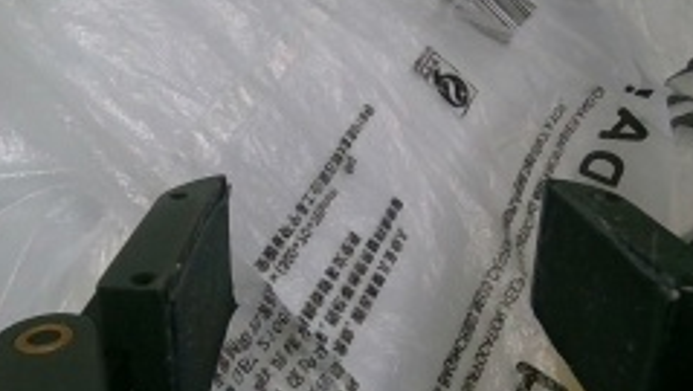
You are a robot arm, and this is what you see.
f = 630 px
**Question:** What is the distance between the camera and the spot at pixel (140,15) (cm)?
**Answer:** 15.1cm.

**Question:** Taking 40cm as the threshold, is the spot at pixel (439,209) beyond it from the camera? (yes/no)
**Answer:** No.

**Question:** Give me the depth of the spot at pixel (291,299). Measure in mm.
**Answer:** 139mm.

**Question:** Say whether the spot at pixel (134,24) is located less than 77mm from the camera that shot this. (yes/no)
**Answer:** No.

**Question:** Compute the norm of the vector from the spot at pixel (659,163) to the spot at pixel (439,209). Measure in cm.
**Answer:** 8.3cm.

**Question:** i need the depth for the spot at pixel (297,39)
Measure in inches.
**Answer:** 6.7in.

